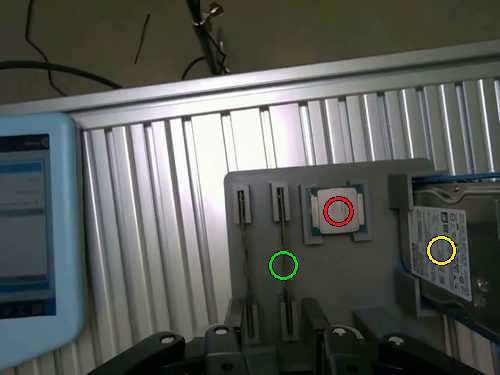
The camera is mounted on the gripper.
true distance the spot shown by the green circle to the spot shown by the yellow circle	5.3 inches
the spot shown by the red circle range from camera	11.4 inches
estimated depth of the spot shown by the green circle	11.8 inches
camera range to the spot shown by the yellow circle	9.1 inches
